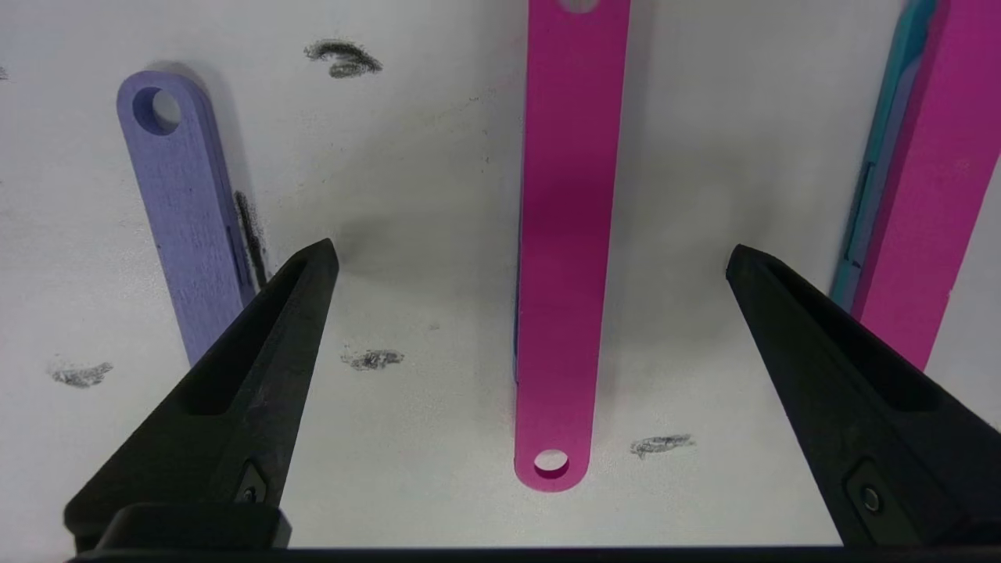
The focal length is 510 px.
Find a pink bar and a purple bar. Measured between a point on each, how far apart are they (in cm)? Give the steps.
Pink bar: at (567, 234), depth ≈ 11.4 cm
Purple bar: at (188, 219), depth ≈ 11.9 cm
Offset in the image plane ≈ 8.9 cm
Depth offset = 11.9 − 11.4 = 0.5 cm
Straight-line distance = √(offset in the image plane² + depth offset²) = √(8.9² + 0.5²) = 8.9 cm
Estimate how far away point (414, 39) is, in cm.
11.3
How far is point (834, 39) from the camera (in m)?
0.112
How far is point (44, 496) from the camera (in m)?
0.154
